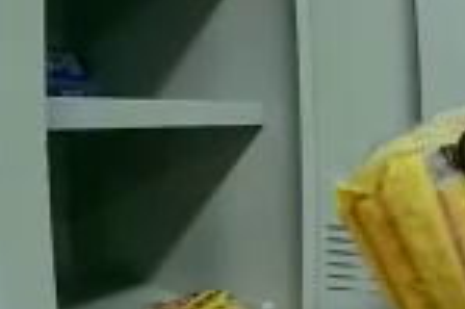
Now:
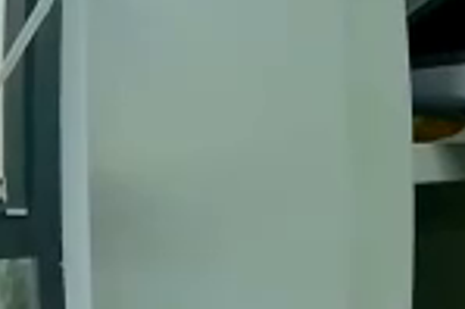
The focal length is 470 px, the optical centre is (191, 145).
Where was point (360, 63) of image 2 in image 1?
[2, 31]
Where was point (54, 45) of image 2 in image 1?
out of view
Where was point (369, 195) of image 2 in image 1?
[8, 119]
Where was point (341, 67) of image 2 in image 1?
out of view
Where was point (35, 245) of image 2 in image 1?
out of view
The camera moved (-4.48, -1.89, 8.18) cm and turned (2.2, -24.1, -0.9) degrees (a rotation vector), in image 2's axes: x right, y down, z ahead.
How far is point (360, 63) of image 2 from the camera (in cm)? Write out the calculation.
In image 1: (2, 31)
Lens distortion: too large to triangulate
Estimated depth ≈ 13.5 cm
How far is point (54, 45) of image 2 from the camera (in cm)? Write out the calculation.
In image 1: out of view, so can't triangulate
Estimated depth ≈ 75.0 cm
